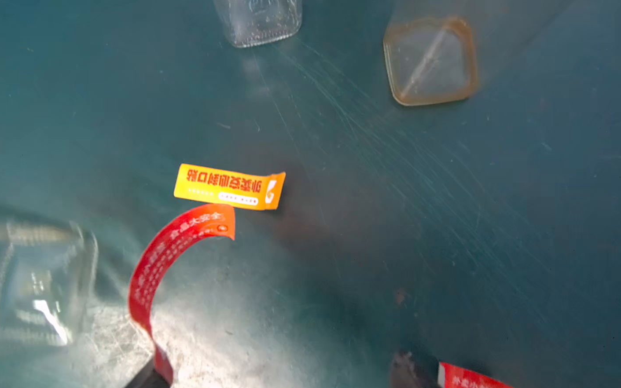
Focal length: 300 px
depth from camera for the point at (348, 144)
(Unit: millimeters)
198 millimeters
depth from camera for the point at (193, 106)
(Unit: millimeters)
199 millimeters
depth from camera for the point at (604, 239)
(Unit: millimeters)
193 millimeters
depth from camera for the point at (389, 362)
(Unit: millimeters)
173 millimeters
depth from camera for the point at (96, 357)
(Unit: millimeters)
164 millimeters
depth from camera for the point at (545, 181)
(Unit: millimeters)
199 millimeters
